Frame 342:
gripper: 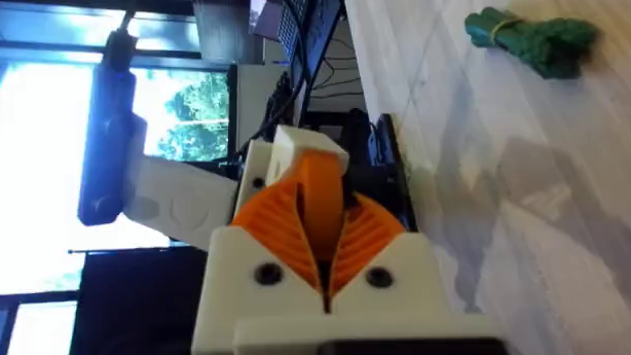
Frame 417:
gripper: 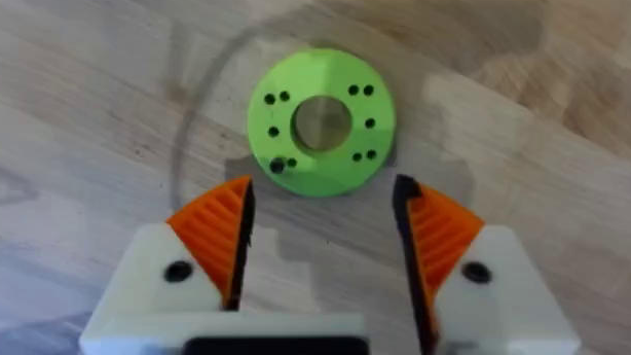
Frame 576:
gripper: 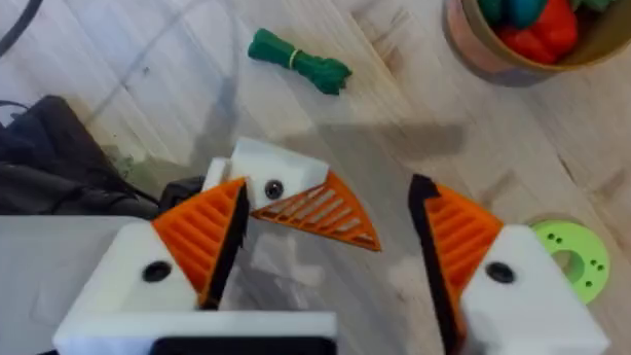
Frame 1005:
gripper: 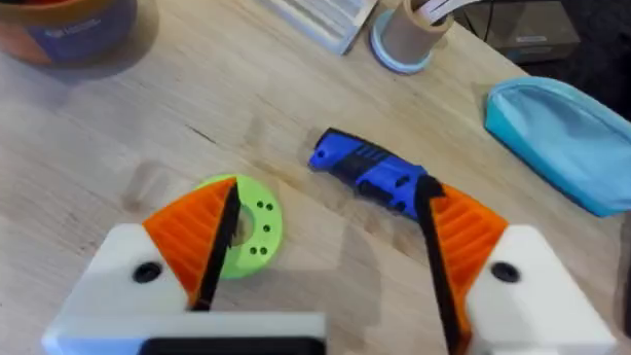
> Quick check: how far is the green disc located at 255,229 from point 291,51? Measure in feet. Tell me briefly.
0.6 ft
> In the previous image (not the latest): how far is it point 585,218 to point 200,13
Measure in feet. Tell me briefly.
It comes to 1.4 ft.
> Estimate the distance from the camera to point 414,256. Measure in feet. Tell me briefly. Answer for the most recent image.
About 1.3 ft.
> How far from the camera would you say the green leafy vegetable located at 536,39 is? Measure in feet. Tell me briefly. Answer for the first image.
Roughly 0.7 ft.
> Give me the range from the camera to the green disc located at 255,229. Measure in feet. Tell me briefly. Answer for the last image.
Roughly 1.1 ft from the viewpoint.
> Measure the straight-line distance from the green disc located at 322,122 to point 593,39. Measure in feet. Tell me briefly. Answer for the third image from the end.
I'd say 0.6 ft.
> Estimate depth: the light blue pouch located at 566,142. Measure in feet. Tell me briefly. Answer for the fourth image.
Its depth is about 1.4 ft.
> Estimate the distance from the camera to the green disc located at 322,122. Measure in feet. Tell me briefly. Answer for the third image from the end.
That's 0.8 ft.
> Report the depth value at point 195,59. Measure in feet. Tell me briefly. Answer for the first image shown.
Around 10.3 ft.
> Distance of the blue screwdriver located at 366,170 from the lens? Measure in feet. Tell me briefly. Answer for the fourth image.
1.2 ft from the camera.
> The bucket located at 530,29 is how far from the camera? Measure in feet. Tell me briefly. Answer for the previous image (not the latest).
The depth is 1.0 ft.
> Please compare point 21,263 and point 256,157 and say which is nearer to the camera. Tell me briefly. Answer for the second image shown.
Point 256,157 is in front.
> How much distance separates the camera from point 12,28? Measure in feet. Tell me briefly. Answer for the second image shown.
It's about 0.7 ft away.
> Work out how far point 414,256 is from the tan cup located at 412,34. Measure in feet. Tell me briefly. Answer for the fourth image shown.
About 0.8 ft, straight-line.
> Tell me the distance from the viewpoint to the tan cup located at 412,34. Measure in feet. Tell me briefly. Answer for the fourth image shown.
1.3 ft from the camera.
